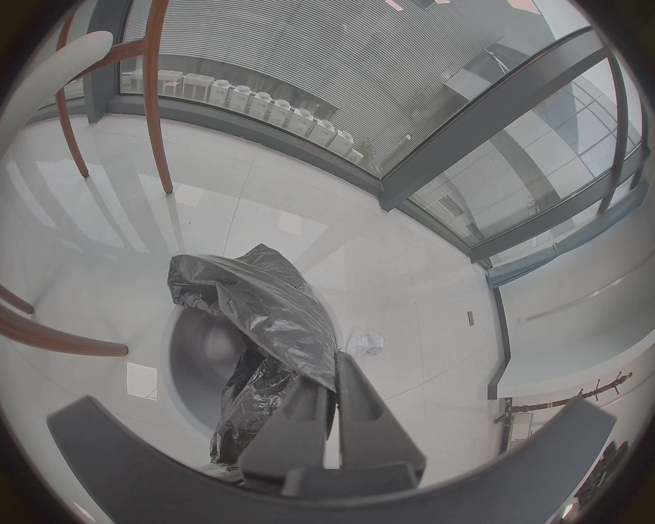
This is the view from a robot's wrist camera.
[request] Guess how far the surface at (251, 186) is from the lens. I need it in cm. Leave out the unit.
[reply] 53.5
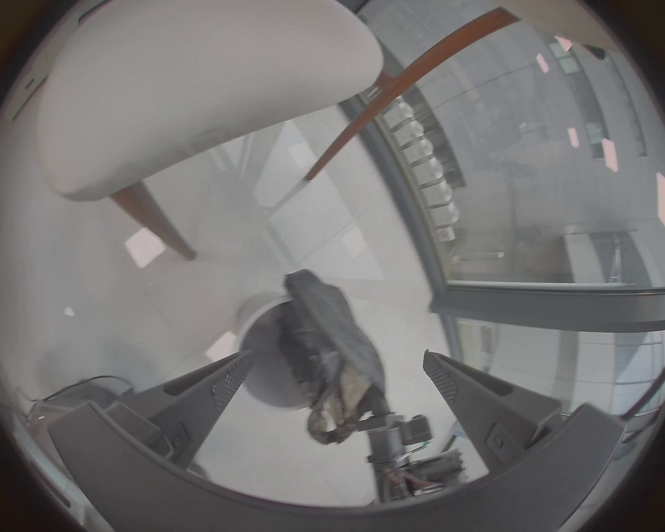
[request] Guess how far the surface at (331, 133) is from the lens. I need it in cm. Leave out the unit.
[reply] 60.7
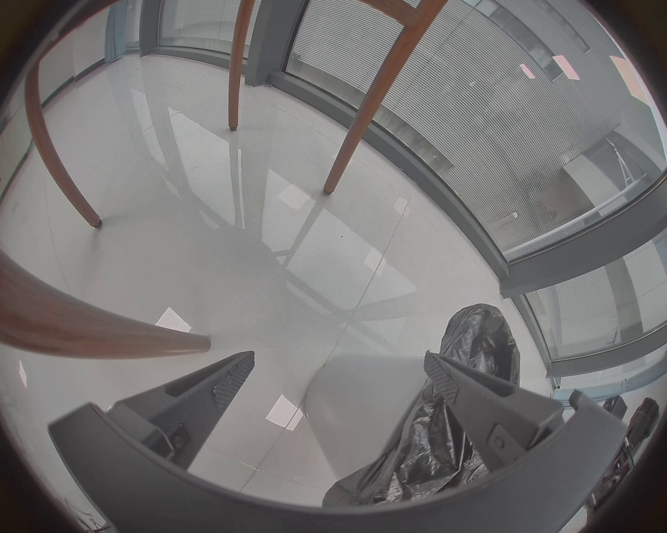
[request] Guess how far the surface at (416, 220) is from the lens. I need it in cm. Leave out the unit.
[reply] 55.1
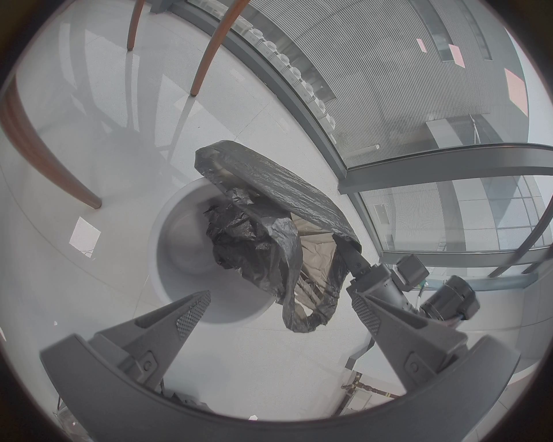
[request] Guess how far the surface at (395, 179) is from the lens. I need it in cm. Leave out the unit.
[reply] 66.8
